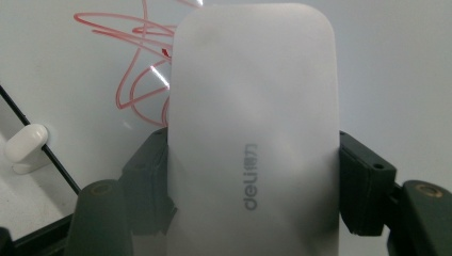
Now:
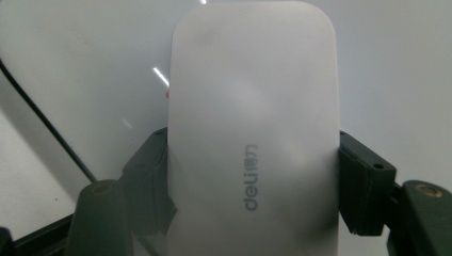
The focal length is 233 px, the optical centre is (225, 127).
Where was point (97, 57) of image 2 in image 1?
out of view
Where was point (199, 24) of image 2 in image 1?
moved
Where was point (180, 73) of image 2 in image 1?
moved
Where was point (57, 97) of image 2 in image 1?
out of view
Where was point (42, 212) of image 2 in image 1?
out of view
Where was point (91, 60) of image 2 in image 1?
out of view
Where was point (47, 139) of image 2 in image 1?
out of view
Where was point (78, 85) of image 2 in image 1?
out of view
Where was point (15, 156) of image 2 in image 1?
out of view
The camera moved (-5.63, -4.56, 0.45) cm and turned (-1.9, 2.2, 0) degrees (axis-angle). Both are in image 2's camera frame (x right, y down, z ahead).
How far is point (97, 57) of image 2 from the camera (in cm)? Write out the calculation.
Same point in image 1: out of view, so can't triangulate
Depth by eye: about 11.1 cm
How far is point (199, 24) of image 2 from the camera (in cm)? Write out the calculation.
Same point in image 1: it moved, so can't triangulate
Depth by eye: about 7.9 cm
